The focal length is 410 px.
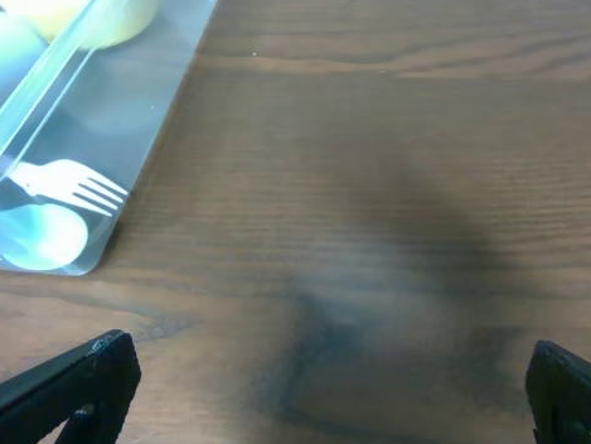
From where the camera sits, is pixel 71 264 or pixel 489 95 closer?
pixel 71 264

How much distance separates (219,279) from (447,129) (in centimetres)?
17.3

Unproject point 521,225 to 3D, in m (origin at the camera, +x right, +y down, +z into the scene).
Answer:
(0.128, 0.002, 0.221)

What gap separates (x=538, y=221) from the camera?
221 mm

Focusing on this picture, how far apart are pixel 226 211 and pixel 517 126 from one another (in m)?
0.196

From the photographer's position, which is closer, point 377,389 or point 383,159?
point 377,389

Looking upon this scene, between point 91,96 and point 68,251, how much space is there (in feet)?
0.248

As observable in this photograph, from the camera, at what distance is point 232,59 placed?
0.313 metres

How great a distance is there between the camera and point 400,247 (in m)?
0.220

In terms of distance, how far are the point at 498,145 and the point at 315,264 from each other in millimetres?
143

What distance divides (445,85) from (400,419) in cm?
22.2

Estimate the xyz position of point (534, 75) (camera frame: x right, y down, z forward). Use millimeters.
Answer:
(175, -107, 283)

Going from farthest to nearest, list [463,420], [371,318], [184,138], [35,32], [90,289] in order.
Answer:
[35,32] → [184,138] → [90,289] → [371,318] → [463,420]

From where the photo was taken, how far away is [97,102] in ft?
0.686

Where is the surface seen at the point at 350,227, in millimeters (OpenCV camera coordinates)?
(32, 3, 230)

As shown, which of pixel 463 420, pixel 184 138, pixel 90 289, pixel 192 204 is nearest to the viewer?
pixel 463 420

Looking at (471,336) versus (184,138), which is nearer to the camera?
(471,336)

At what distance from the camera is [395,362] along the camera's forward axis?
18.9 centimetres

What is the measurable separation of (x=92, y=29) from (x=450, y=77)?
226 mm

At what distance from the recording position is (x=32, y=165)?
6.74 inches

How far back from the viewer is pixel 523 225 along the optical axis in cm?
22.1

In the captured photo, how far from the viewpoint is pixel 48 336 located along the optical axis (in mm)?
211

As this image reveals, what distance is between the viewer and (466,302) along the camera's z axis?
0.201 metres
